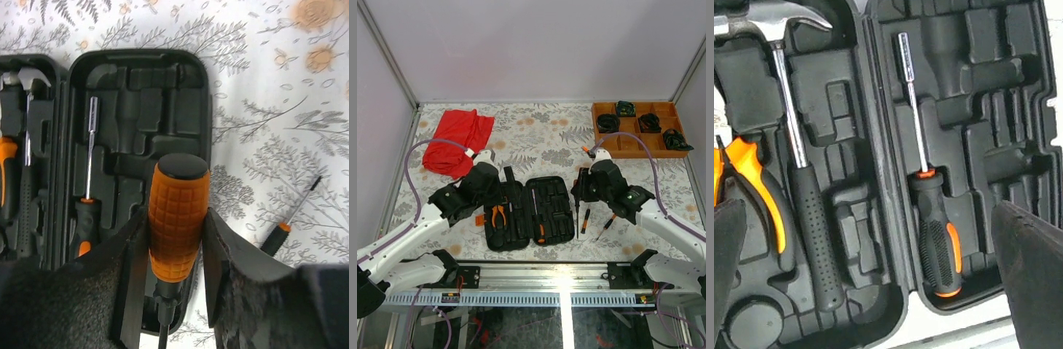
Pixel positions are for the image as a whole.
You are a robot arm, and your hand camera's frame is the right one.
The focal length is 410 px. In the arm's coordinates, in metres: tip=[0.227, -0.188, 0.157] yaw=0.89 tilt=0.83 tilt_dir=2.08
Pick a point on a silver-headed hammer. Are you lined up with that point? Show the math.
Silver-headed hammer: pixel (790, 109)
Spot straight below the gripper: (796, 166)
Error right in the image ≈ -0.004 m
Error up in the image ≈ 0.038 m
Image right, in the arm's axes = (cos(yaw), sin(yaw)) = (cos(0.89), sin(0.89)) = (0.629, 0.777)
Image up, in the arm's axes = (-sin(yaw), cos(yaw)) = (-0.777, 0.629)
Move = error right * image right + error up * image up = -0.004 * (0.629, 0.777) + 0.038 * (-0.777, 0.629) = (-0.032, 0.021) m
Target = tip + move = (0.227, -0.188) + (-0.032, 0.021) = (0.195, -0.167) m
Distance to move = sqrt((-0.032)^2 + 0.021^2) = 0.038 m
Lined up (within 0.02 m)? 0.038 >= 0.02, so no
